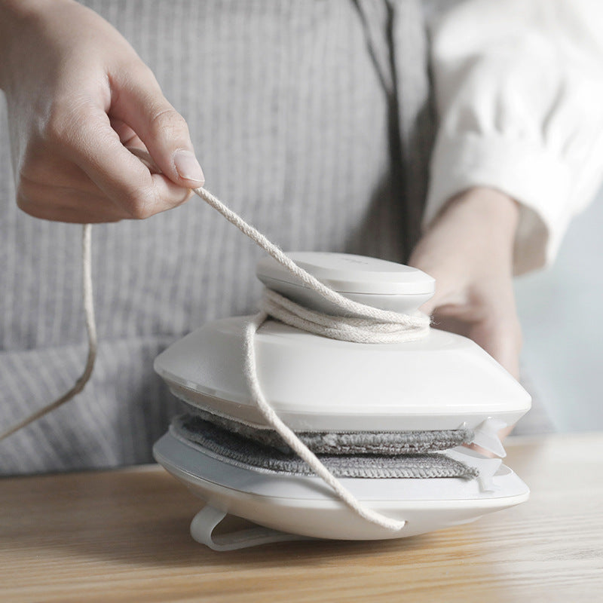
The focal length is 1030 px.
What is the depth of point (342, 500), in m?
0.445
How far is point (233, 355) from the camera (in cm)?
46.7
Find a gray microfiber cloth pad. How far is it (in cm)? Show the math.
Position in the image: (298, 466)
Edges: (174, 430), (475, 475)
Size in the image = sqrt((475 - 174)^2 + (475 - 430)^2) = 304 px
Actual size ≈ 13.8 cm
Depth = focal length * actual size / size in the image = 1030 * 13.8 / 304 = 46.8 cm
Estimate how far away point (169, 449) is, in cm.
50.8
